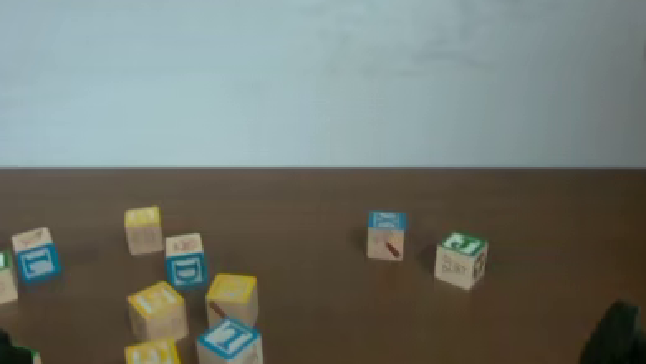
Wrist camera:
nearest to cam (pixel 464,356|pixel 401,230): pixel 464,356
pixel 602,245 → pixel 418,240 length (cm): 16
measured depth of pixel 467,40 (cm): 58
